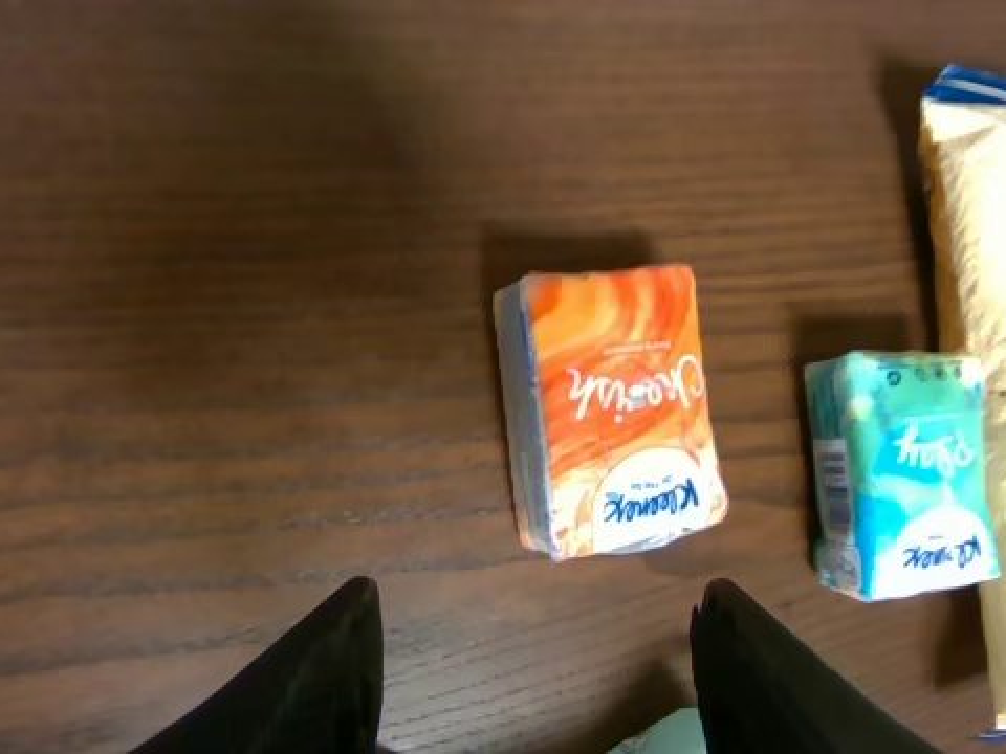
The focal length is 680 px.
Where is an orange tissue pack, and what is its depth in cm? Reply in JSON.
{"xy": [613, 409], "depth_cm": 17.0}
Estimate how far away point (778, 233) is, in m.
0.229
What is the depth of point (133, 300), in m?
0.168
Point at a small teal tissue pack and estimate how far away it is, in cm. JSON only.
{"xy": [904, 472], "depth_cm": 19.6}
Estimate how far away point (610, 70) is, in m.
0.213
